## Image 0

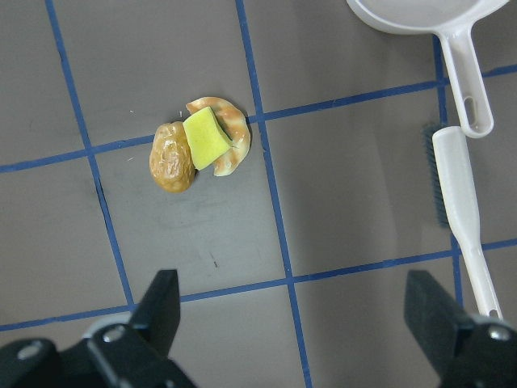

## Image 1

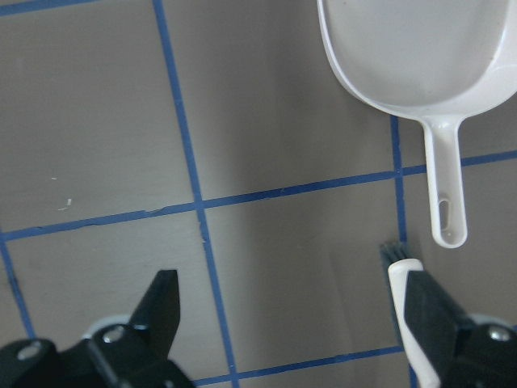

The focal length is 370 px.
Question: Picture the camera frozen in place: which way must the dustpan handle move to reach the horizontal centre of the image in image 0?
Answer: left

